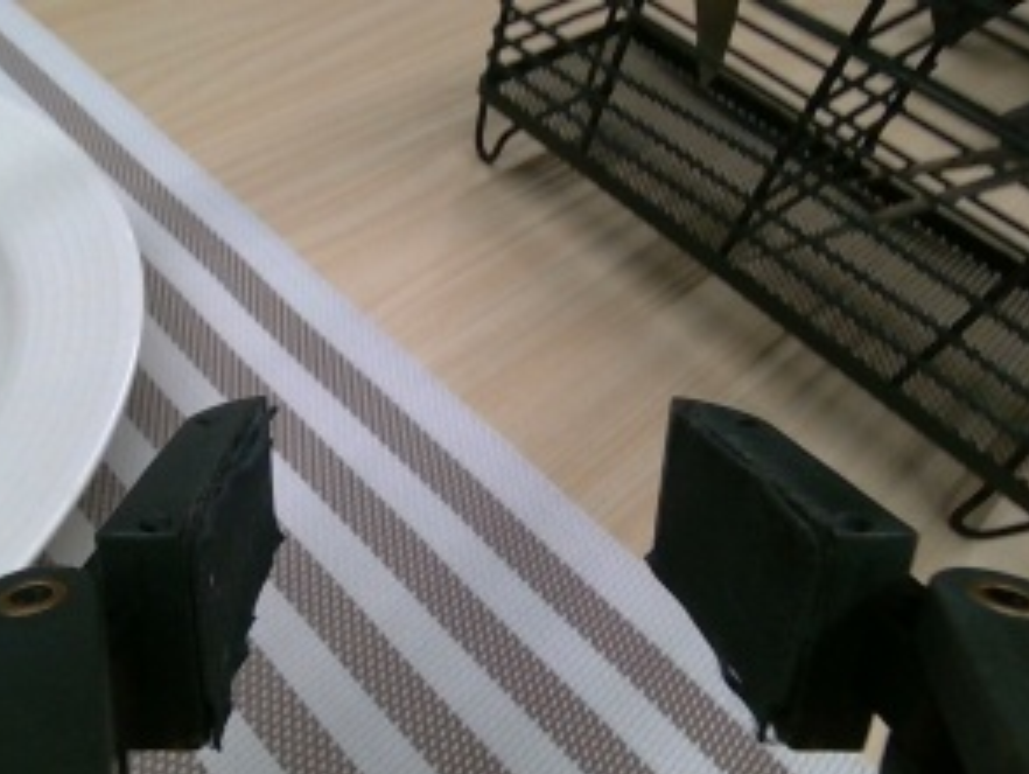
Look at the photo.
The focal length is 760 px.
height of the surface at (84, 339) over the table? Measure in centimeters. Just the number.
3.2
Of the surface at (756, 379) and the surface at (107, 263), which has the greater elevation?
surface at (107, 263)
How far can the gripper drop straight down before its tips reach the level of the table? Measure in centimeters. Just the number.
7.0
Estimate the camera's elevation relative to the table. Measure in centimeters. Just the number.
16.6
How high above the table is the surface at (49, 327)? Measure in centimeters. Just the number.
2.9
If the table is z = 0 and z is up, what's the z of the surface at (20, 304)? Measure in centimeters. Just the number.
2.6
